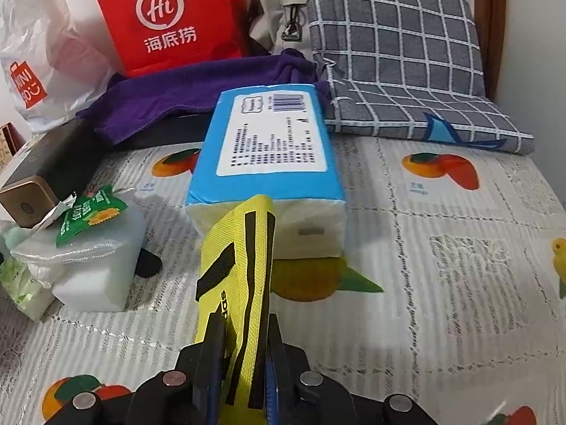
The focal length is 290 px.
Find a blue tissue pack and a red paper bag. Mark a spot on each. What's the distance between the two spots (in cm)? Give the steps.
Blue tissue pack: at (266, 140), depth ≈ 18.0 cm
Red paper bag: at (171, 3), depth ≈ 33.1 cm
Gap in the image plane ≈ 34.3 cm
Depth gap = 33.1 - 18.0 = 15.1 cm
Straight-line distance = √(gap in the image plane² + depth gap²) = √(34.3² + 15.1²) = 37.5 cm
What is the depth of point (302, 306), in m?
0.167
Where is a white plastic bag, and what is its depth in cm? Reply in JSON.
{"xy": [56, 73], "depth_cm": 36.5}
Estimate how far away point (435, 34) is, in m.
0.259
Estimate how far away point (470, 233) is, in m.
0.174
